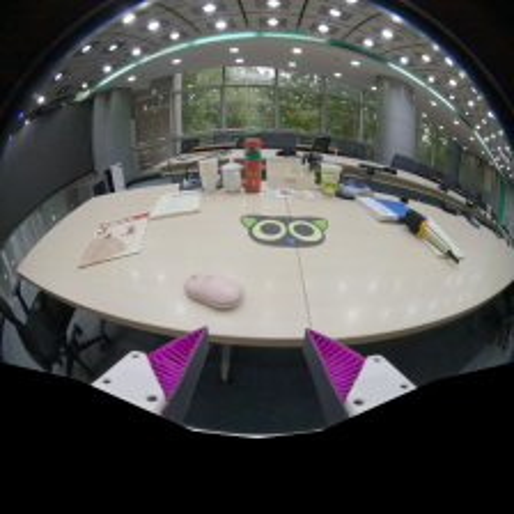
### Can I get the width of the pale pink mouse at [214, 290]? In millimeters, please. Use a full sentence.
From the image, the width of the pale pink mouse at [214, 290] is estimated at 49 millimeters.

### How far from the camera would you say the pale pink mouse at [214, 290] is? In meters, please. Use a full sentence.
Along the camera's viewing axis, the pale pink mouse at [214, 290] is 0.308 meters out.

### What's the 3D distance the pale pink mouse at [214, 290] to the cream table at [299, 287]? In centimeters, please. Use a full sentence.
Going straight from the pale pink mouse at [214, 290] to the cream table at [299, 287] covers 14.8 centimeters.

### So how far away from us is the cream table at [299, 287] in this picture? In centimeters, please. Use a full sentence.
The camera sees the cream table at [299, 287] at a depth of 35.0 centimeters.

